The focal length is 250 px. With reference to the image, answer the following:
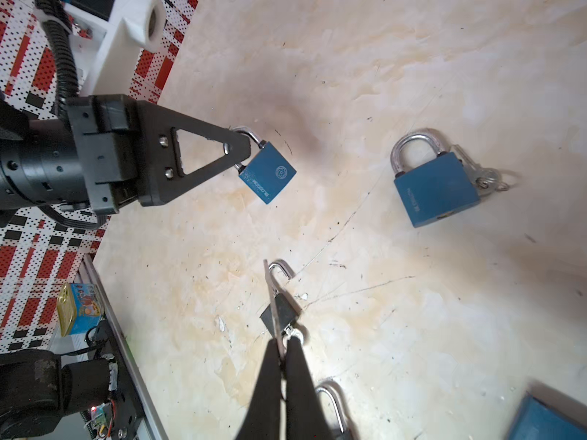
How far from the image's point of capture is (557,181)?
16.4 cm

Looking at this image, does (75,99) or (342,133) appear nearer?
(75,99)

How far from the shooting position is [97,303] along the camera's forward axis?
459 millimetres

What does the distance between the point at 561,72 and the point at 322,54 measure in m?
0.204

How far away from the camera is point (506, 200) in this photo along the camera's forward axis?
0.576 feet

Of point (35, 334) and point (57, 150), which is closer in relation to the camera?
point (57, 150)

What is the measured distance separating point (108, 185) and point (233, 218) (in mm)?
178

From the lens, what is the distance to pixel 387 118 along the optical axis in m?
0.231

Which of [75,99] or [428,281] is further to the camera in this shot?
[428,281]

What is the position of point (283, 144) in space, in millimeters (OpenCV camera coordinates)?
(-13, -85, 293)

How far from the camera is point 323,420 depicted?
6.2 centimetres

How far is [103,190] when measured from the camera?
140 mm

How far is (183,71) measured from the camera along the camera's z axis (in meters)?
0.472

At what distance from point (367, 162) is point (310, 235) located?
85 millimetres

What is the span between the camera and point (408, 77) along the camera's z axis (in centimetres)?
22.8

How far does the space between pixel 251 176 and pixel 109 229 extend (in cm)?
48.7

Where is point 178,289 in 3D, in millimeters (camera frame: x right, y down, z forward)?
(-167, 94, 349)

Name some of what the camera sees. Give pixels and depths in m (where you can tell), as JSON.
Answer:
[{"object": "key", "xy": [271, 292]}, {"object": "small blue padlock", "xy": [268, 173], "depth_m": 0.203}]
